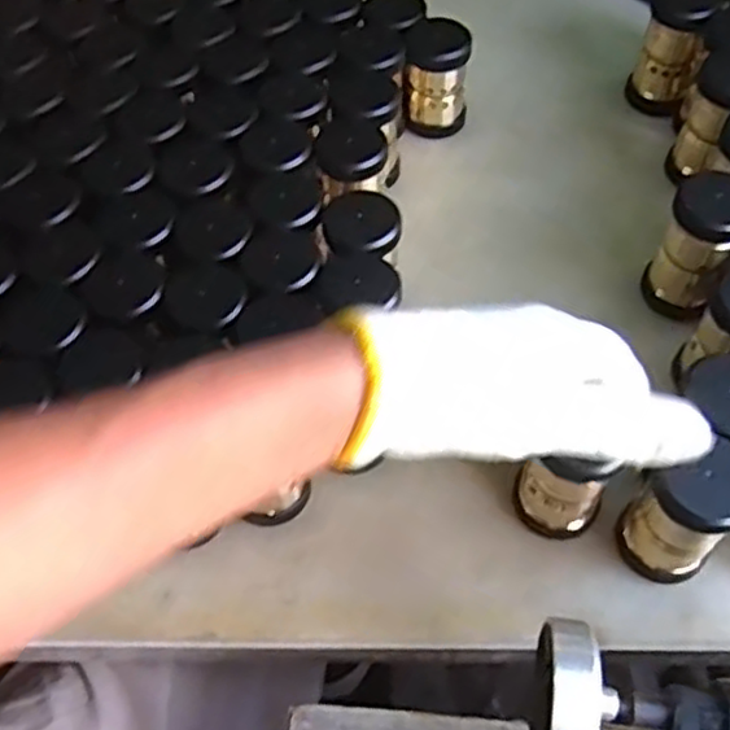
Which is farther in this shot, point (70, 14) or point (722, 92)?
point (70, 14)

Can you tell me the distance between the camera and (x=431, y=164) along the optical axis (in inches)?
23.89

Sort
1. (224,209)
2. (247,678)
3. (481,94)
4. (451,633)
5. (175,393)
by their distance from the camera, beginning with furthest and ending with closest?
(481,94) → (247,678) → (224,209) → (451,633) → (175,393)

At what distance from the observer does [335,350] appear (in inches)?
12.50

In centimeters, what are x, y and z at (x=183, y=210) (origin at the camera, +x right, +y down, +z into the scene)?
(-10.7, -9.1, 49.5)

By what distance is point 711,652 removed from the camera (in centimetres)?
43.0

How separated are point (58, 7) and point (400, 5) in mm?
254

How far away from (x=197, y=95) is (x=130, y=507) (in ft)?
1.109

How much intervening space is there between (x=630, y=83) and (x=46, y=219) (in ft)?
1.422

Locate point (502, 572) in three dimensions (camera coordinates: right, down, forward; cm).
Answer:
(7.3, 11.0, 45.0)

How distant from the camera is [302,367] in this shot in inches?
12.29

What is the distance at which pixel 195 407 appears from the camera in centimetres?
30.2

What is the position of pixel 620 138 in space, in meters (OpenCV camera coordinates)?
(0.187, -0.166, 0.615)

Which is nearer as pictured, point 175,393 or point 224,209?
point 175,393

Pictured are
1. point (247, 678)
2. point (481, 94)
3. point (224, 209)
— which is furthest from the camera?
point (481, 94)

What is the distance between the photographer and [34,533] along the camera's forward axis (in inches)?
11.39

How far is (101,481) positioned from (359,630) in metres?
0.198

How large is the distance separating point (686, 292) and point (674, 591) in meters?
0.183

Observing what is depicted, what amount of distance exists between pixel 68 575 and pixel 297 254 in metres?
0.230

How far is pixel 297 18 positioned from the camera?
23.10 inches

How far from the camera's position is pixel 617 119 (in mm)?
624

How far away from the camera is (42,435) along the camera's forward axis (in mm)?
291
